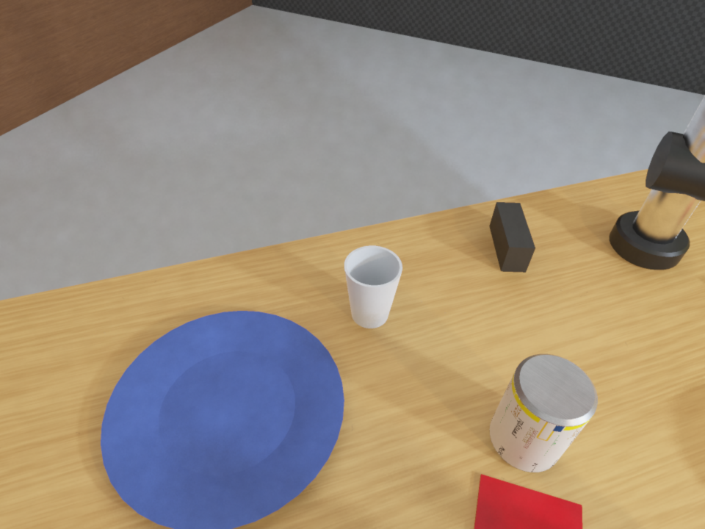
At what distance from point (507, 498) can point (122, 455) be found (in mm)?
384

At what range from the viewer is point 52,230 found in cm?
179.4

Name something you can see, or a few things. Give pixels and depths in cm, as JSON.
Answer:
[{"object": "block", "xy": [511, 237], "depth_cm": 67.2}, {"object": "cup", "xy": [371, 272], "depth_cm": 61.6}]

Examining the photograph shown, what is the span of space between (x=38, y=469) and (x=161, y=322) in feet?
0.65

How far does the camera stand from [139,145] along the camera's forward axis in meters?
2.21

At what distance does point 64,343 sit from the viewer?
1.942 ft

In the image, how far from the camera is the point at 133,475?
47.1 centimetres

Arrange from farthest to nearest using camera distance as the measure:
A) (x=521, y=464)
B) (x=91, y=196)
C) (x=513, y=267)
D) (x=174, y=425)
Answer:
1. (x=91, y=196)
2. (x=513, y=267)
3. (x=174, y=425)
4. (x=521, y=464)

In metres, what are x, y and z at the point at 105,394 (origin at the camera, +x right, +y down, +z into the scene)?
(-0.279, 0.146, 0.545)

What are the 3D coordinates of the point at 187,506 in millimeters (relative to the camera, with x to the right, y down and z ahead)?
(-154, 227, 453)

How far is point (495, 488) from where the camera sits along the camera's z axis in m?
0.48

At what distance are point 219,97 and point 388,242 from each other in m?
2.14

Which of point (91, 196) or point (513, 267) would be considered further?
point (91, 196)

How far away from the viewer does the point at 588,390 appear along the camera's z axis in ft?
1.43

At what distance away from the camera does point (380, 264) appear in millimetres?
605

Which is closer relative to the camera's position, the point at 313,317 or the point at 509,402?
the point at 509,402

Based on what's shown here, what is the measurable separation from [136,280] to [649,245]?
2.363 ft

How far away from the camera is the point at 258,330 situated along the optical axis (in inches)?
23.53
